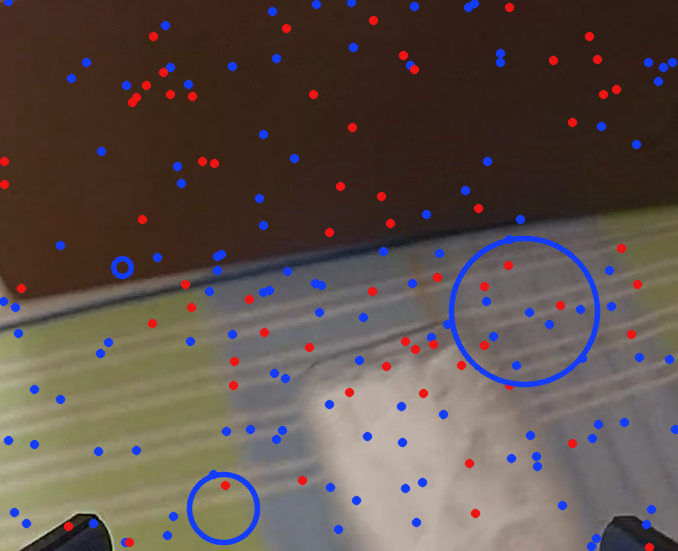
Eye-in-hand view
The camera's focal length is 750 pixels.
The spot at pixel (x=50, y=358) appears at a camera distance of 230 millimeters.
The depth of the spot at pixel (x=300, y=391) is 228 millimeters.
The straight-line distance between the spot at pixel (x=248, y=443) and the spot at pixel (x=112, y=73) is 113 millimeters.
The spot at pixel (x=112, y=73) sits 166 millimeters from the camera.
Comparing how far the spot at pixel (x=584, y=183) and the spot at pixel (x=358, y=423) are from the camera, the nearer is the spot at pixel (x=358, y=423).
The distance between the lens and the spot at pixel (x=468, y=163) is 227 millimeters.
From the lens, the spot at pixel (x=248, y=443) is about 218 millimeters away.
